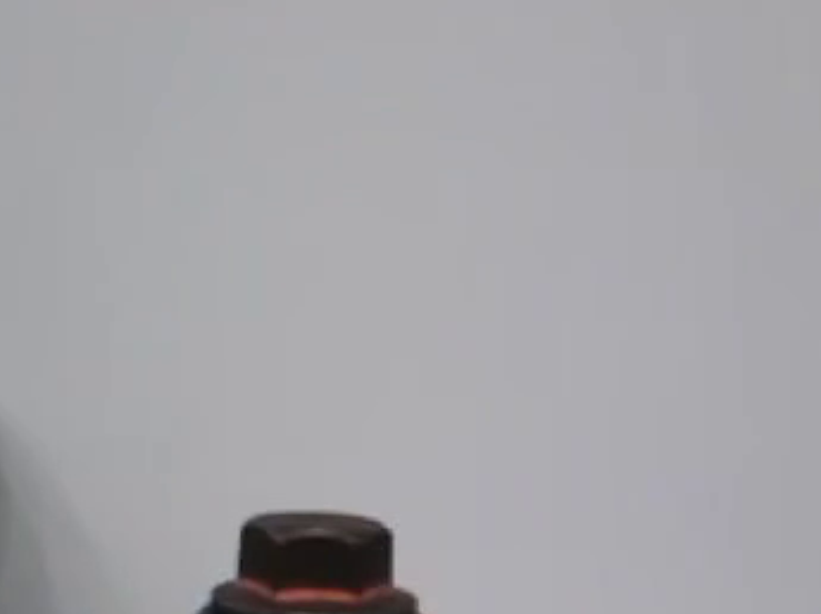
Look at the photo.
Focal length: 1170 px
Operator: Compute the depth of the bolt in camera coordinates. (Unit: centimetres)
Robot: It's roughly 11.3 cm from the lens.
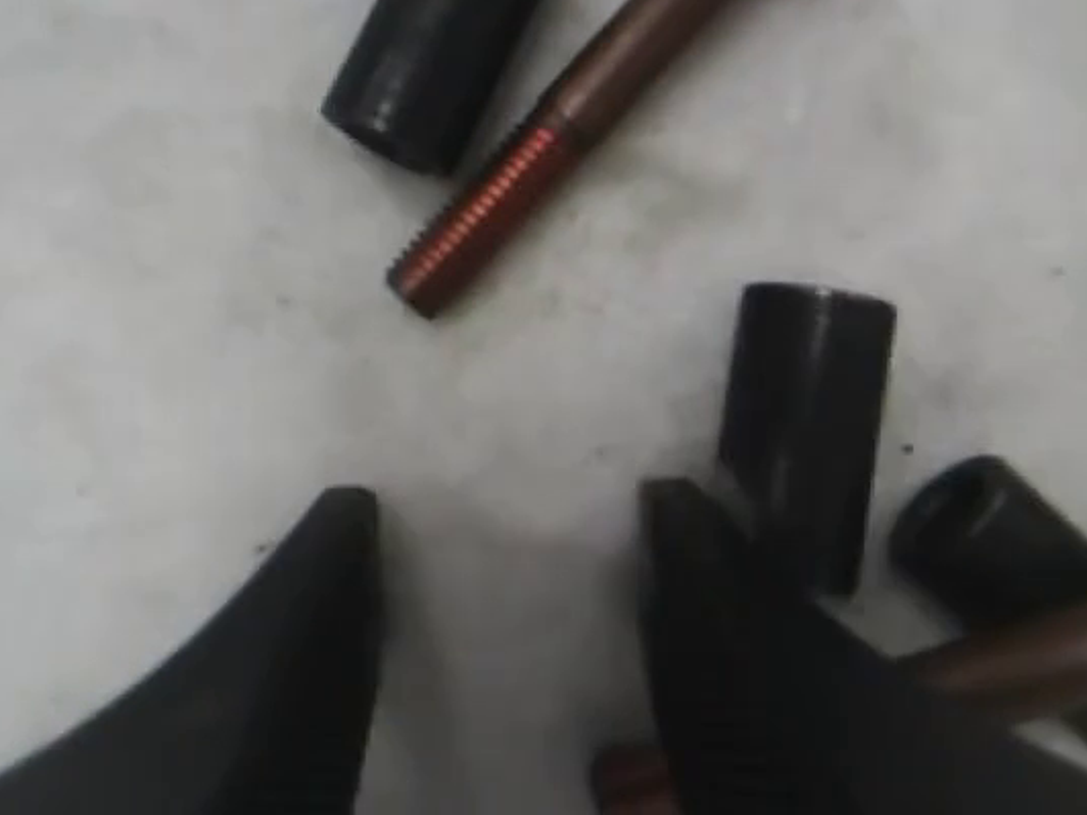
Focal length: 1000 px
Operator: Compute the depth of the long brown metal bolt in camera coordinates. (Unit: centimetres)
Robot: It's roughly 12.1 cm from the lens.
